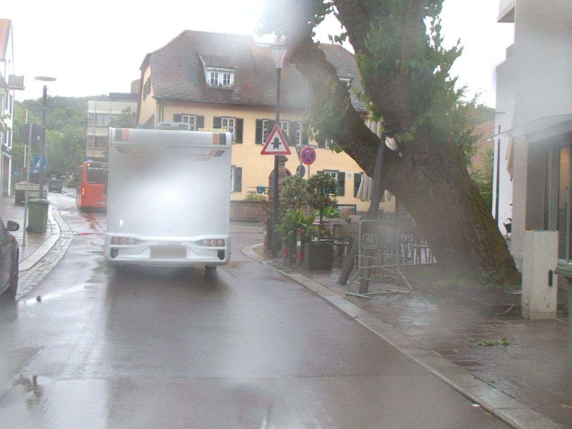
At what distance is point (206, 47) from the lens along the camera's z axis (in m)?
51.8

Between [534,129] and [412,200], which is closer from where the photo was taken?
[412,200]

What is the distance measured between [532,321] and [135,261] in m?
6.49

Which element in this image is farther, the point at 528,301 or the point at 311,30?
the point at 311,30

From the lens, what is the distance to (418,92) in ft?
35.4

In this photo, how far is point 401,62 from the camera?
10.3 metres

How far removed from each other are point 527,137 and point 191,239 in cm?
1000

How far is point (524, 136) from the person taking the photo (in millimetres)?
19001

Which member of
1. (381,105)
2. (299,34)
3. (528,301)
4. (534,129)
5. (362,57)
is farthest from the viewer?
(534,129)

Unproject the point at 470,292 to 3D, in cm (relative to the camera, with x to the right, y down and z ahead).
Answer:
(268, 109, 1078)

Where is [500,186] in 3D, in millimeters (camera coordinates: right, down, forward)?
(9733, -1192, 33666)

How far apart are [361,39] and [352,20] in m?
0.35

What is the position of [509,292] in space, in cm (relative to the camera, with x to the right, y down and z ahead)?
(323, 108, 1075)

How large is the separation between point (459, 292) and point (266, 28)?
6.27 metres

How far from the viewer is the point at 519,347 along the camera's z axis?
779 cm

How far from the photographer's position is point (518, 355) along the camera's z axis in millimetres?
7402

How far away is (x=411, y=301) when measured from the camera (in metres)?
10.9

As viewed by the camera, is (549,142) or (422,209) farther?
(549,142)

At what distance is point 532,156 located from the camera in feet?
60.3

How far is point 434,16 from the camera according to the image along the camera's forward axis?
10076 mm

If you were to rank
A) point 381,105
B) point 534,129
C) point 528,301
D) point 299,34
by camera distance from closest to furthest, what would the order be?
point 528,301, point 381,105, point 299,34, point 534,129

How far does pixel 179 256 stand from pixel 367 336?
5.11m

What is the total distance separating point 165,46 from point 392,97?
41.6 meters
